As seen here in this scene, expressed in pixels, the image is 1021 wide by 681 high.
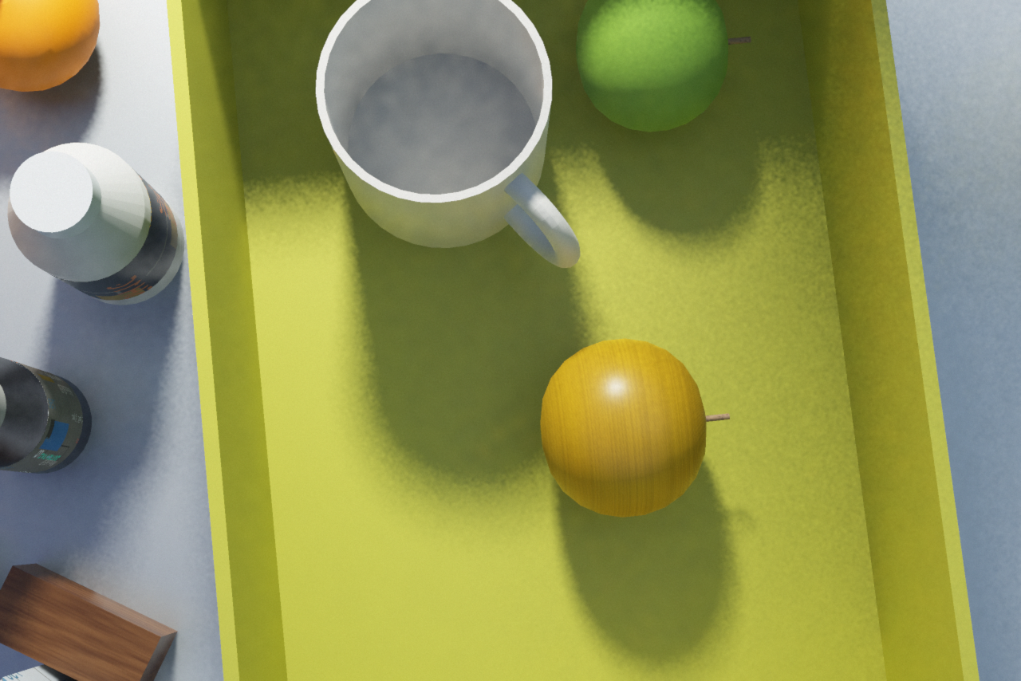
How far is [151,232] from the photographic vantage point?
624 millimetres

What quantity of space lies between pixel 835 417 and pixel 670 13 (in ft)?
0.608

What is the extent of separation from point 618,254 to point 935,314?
139mm

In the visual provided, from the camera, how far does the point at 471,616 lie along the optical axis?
66.7 centimetres

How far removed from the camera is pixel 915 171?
692 millimetres

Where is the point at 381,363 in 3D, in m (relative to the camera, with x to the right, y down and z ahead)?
(-0.055, 0.010, 0.678)

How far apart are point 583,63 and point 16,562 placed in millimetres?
317

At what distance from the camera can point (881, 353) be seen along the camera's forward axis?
2.023 feet

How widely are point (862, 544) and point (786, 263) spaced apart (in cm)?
12.4

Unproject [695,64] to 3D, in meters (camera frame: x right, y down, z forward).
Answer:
(0.074, -0.110, 0.632)

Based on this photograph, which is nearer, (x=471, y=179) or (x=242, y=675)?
(x=242, y=675)

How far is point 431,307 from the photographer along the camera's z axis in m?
0.681

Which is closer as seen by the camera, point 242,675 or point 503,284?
point 242,675

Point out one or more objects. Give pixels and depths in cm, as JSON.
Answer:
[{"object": "bottle", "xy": [95, 223], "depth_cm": 59.1}]

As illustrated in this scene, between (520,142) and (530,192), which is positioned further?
(520,142)

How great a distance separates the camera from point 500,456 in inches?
26.54

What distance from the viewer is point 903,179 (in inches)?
22.42

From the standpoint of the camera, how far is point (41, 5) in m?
0.642
